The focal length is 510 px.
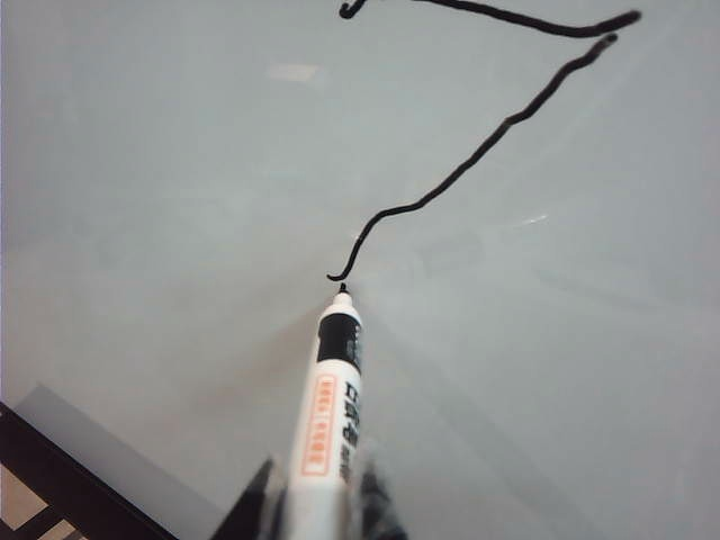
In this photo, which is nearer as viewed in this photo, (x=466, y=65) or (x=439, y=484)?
(x=466, y=65)

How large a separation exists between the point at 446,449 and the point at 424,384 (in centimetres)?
2.9

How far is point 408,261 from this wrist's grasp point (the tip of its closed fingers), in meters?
0.09

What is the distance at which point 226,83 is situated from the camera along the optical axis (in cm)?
19.2

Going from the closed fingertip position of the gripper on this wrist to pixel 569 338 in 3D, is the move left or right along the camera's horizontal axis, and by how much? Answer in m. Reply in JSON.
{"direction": "right", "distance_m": 0.071}

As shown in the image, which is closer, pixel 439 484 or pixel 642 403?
pixel 642 403

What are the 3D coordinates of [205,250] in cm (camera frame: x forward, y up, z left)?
(23.8, 0.8, 7.5)

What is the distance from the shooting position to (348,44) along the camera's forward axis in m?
0.16

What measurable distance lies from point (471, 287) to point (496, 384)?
37 millimetres

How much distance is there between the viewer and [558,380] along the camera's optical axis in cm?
16.3

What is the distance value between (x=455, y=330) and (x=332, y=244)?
56 millimetres

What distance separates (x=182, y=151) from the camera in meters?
0.22

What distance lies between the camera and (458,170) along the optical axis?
0.509 feet

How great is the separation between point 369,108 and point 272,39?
0.142 ft

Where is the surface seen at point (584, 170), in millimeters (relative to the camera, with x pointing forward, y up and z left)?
(136, 26, -58)

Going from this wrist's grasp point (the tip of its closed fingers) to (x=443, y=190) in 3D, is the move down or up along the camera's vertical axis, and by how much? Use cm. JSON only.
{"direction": "up", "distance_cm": 6.2}

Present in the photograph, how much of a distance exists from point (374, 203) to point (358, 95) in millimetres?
35

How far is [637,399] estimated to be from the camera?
151mm

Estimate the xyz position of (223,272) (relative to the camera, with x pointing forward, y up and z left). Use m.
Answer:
(0.238, -0.002, 0.066)

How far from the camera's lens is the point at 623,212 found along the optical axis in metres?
0.13

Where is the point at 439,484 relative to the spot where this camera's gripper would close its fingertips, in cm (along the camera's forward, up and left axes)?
(11.5, -5.2, -3.9)

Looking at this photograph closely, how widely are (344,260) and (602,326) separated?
91 millimetres

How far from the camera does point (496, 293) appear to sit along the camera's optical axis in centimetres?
16.3

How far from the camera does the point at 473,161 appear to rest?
0.15m
